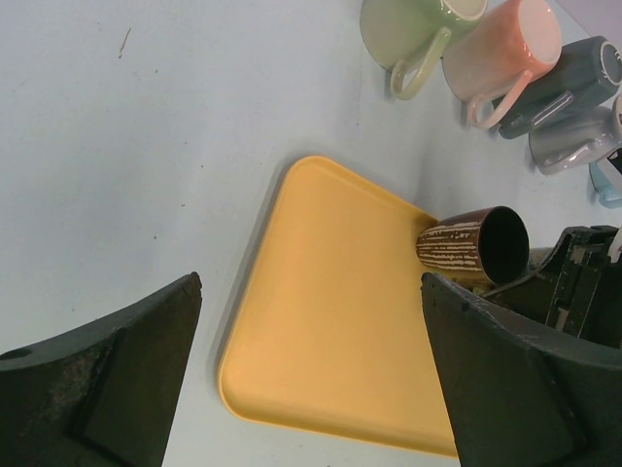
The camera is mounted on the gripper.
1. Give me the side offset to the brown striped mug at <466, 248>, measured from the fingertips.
Roughly 129 millimetres to the right for the brown striped mug at <466, 248>.
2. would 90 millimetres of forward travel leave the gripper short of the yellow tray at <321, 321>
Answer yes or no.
No.
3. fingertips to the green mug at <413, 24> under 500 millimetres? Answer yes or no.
Yes.
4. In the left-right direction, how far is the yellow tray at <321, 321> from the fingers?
Probably 8 millimetres to the right.
